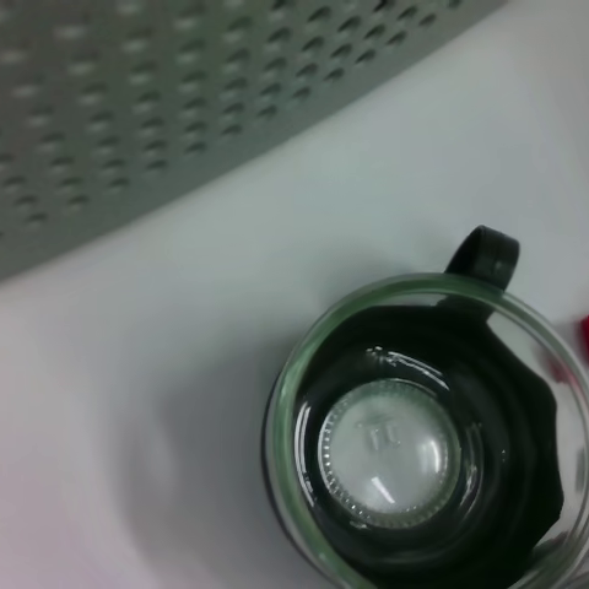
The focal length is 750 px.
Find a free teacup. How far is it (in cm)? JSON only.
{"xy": [436, 430], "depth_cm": 20.3}
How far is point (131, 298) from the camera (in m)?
0.210
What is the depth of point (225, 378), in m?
0.207
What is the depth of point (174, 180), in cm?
20.3
